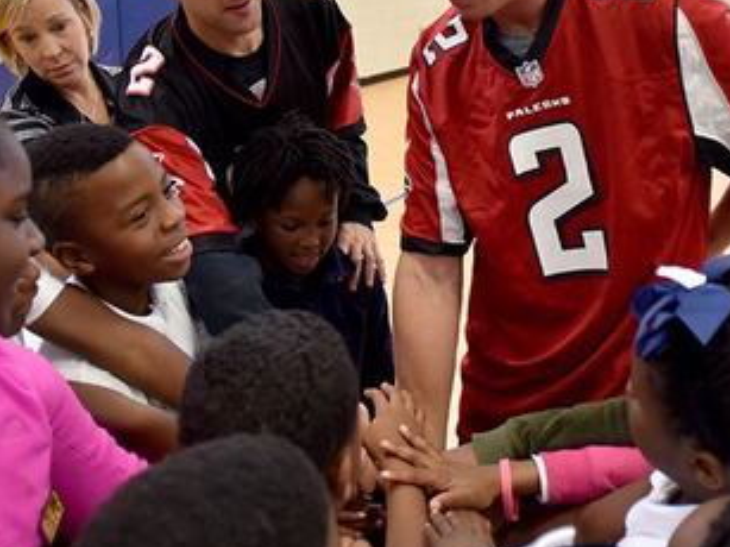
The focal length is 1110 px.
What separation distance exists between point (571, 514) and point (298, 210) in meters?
0.89

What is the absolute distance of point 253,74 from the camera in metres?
2.29

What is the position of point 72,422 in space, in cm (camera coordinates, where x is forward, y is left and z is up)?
(136, 35, -18)

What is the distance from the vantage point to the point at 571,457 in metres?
1.64

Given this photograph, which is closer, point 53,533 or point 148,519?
point 148,519

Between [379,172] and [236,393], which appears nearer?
[236,393]

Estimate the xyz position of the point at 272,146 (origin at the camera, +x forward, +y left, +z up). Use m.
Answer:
(2.18, 0.18, 0.25)

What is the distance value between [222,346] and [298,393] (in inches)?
4.5

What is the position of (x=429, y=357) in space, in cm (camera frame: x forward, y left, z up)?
(201, -12, -15)

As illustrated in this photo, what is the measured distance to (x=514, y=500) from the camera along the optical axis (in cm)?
162

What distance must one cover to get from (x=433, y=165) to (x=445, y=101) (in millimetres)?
123

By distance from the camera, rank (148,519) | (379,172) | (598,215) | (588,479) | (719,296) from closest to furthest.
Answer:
1. (148,519)
2. (719,296)
3. (588,479)
4. (598,215)
5. (379,172)

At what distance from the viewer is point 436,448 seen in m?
1.74

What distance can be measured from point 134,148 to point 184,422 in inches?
26.6

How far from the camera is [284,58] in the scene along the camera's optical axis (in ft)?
7.61

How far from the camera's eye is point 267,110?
90.1 inches

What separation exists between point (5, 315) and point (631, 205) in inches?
44.8

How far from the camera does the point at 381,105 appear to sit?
9413 mm

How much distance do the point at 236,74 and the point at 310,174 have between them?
0.89 ft

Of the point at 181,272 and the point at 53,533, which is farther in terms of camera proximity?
the point at 181,272

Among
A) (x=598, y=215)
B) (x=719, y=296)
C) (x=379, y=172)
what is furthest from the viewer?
(x=379, y=172)

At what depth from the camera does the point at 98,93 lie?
2.86m

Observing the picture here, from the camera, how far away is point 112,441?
1445mm
